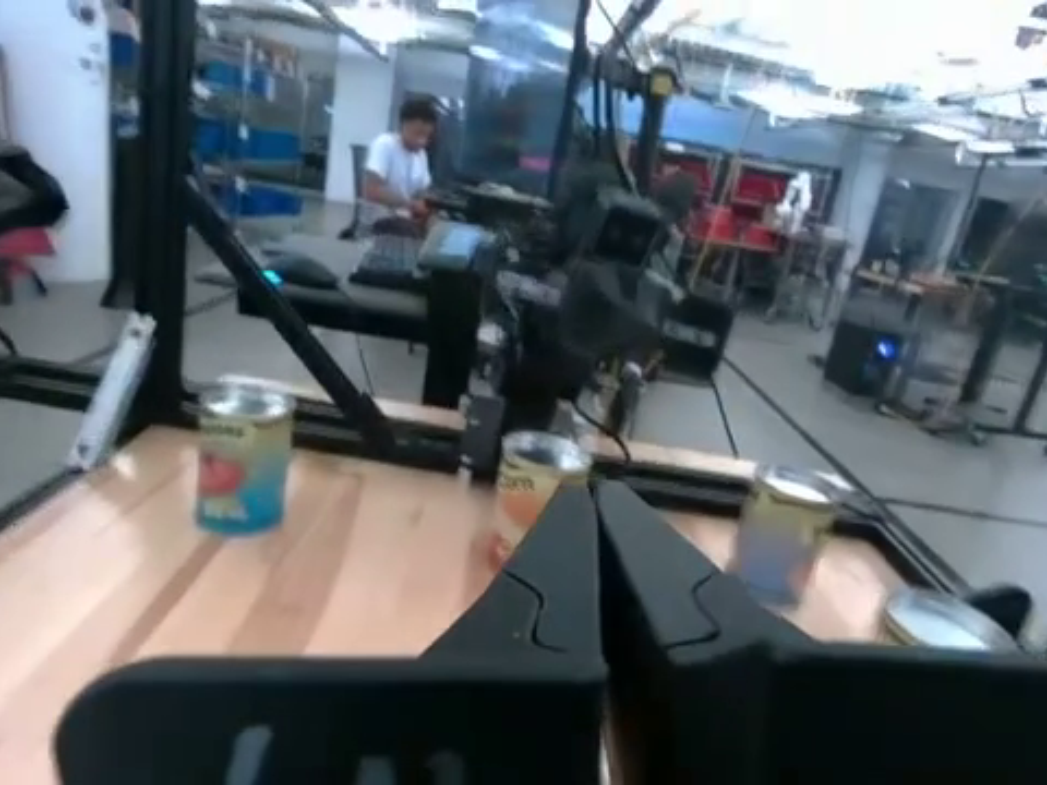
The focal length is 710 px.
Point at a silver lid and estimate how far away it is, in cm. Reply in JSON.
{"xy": [930, 620], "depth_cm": 39.4}
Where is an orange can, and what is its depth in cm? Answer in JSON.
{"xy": [548, 461], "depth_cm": 52.9}
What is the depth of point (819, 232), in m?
5.011
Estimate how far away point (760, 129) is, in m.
4.949
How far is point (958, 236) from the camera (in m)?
4.633
